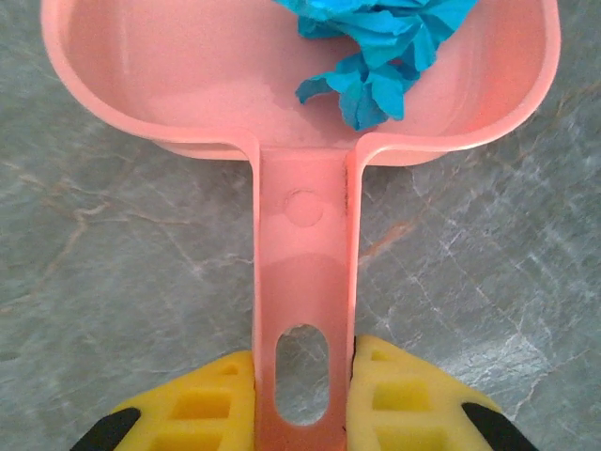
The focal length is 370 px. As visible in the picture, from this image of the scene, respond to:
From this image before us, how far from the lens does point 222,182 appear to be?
15.4 centimetres

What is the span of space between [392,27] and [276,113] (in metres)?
0.045

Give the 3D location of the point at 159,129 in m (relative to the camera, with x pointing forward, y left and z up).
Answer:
(0.086, 0.032, 0.023)

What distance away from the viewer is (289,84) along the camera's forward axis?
0.421 feet

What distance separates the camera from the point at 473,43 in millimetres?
122

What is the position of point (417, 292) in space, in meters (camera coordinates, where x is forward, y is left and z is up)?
(0.150, -0.050, -0.027)

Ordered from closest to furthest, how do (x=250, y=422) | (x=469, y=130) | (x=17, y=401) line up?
(x=250, y=422), (x=469, y=130), (x=17, y=401)

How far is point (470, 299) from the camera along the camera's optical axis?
15.0 cm

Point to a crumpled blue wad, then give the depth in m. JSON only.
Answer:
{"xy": [376, 47], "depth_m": 0.116}

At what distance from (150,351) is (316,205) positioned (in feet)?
0.337

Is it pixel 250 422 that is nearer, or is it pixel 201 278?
pixel 250 422

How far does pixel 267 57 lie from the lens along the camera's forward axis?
12.8 centimetres

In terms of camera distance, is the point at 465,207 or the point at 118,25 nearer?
the point at 118,25

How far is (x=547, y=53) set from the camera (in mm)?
94

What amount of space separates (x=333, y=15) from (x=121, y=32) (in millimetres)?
70

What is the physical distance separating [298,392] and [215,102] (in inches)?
4.47

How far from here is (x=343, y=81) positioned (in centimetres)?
11.7

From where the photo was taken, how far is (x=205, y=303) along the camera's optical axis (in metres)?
0.149

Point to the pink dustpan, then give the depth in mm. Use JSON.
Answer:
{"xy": [188, 75], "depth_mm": 124}
